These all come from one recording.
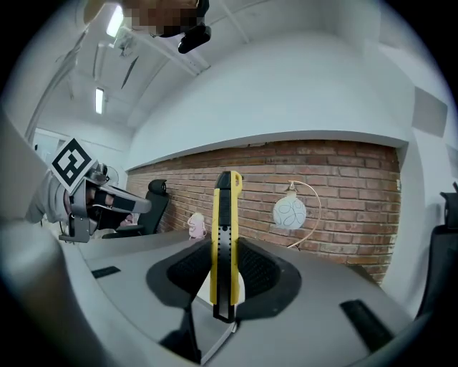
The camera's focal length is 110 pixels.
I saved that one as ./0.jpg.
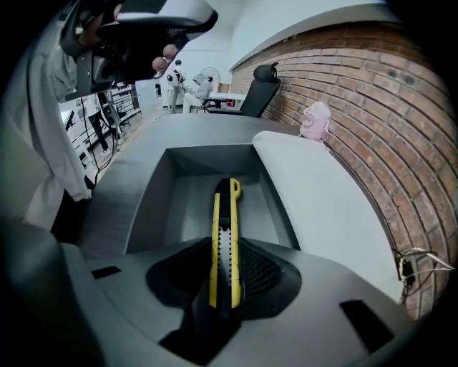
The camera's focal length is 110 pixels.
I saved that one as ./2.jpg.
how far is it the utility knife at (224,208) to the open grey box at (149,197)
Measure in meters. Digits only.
0.079

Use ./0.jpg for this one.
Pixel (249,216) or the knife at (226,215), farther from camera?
pixel (249,216)

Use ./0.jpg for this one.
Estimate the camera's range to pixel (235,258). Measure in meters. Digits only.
0.098

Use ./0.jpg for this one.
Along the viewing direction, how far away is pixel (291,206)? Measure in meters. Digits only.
0.355

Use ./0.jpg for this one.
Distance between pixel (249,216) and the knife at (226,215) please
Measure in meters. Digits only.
0.591

